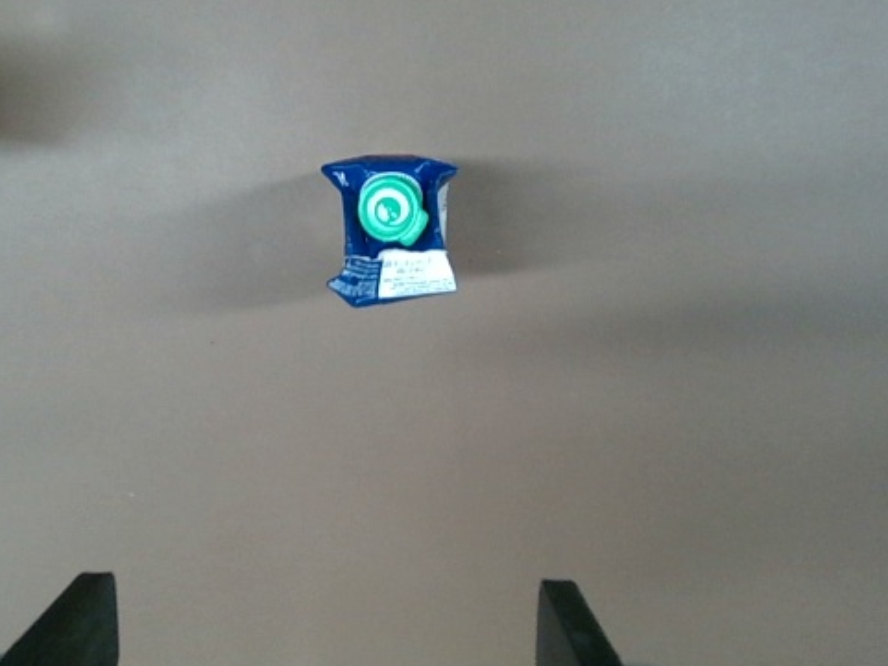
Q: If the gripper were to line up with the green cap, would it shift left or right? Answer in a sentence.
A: Relative to my fingers, the green cap is on my right.
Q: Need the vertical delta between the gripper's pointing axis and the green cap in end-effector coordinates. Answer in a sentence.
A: In the wrist view, the vertical jog that puts the tool tip in line with the green cap is 11.0 cm up.
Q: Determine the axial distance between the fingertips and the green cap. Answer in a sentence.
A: Projected onto the approach axis, the distance from the fingertips to the green cap comes to 19.3 cm.
